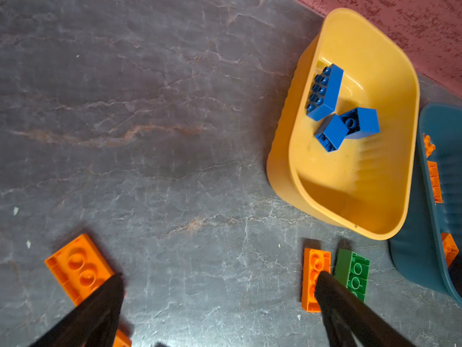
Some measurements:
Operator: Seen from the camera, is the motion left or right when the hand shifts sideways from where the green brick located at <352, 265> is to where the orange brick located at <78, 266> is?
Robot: Left
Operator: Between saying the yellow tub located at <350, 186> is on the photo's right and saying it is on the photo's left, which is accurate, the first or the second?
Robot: The first
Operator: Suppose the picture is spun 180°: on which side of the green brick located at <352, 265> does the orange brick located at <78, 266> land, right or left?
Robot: Right
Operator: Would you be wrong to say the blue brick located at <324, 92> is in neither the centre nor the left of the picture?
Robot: No
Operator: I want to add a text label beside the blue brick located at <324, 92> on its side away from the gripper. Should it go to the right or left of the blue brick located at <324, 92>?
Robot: Right
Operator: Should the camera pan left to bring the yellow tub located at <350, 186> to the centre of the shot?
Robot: No
